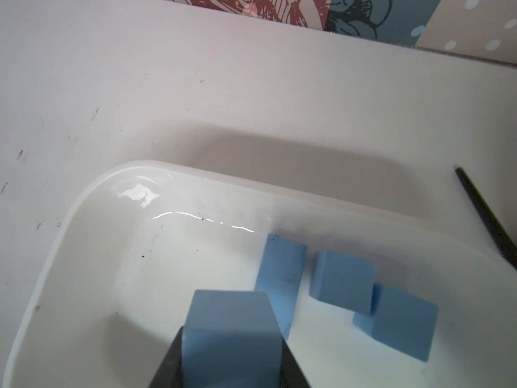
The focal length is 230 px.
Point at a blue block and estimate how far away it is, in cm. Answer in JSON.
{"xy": [400, 322], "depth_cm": 13.1}
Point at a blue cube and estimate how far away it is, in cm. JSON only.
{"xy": [342, 276], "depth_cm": 14.2}
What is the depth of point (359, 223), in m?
0.125
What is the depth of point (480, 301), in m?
0.115
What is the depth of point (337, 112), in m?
0.202
